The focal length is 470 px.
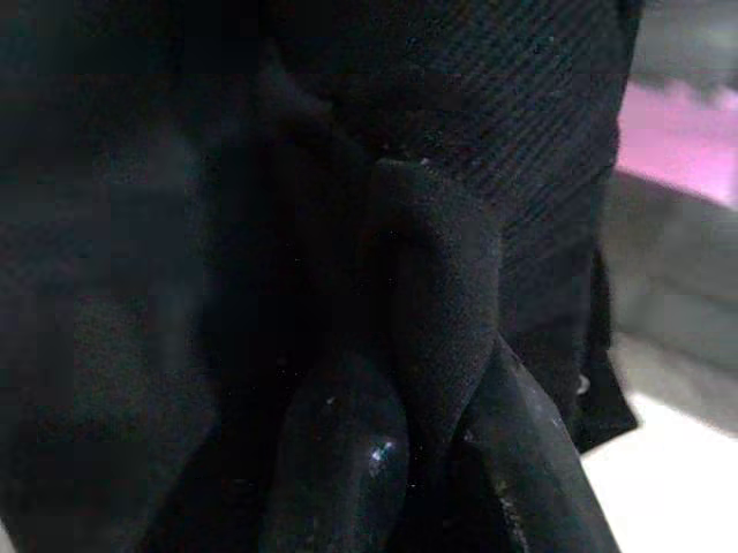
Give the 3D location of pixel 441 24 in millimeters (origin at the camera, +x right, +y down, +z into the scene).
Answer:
(10, -37, 69)

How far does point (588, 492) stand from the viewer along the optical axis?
0.058m

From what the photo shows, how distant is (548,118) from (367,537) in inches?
2.44

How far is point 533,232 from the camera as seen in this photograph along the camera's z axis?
8.9 cm

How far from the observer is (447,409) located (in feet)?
0.200

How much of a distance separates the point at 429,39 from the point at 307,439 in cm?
5.9

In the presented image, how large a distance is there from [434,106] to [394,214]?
0.018 m

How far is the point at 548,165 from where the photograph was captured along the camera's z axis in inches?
2.89

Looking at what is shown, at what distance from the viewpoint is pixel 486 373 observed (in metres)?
0.065

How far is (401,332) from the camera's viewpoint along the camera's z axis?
63mm

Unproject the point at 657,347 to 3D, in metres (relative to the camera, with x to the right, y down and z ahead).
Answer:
(0.527, 0.134, 0.856)

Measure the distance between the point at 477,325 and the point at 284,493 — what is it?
0.032 m

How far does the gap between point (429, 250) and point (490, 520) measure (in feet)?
0.111

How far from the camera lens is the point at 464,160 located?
0.067 m

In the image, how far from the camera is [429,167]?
0.219 feet

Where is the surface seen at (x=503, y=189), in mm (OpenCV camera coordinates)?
(19, -13, 69)

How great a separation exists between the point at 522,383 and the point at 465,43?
0.163ft

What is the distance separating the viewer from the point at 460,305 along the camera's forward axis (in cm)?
6.0
